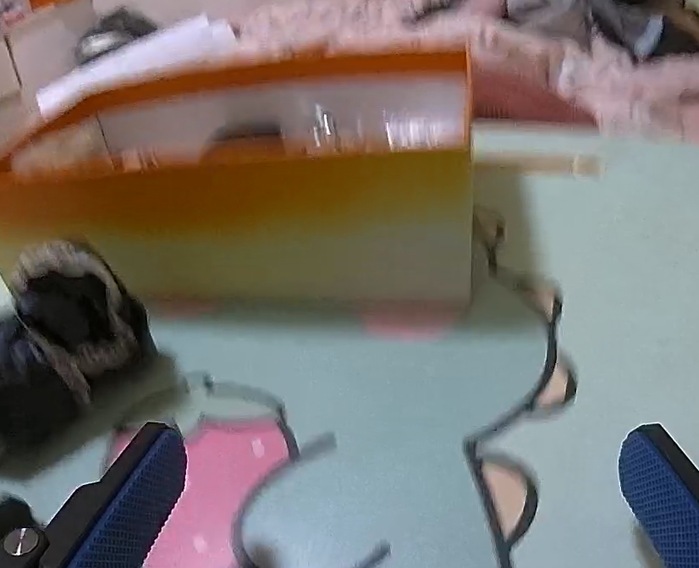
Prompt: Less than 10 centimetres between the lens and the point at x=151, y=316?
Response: no

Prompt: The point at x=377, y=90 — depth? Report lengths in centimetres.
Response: 26.1 centimetres

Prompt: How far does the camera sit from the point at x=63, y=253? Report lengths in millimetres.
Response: 147 millimetres

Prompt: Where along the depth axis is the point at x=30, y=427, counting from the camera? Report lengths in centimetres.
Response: 15.2 centimetres

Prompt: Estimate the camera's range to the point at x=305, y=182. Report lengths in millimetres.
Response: 161 millimetres

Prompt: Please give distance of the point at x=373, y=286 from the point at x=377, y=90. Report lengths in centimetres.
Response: 12.6 centimetres

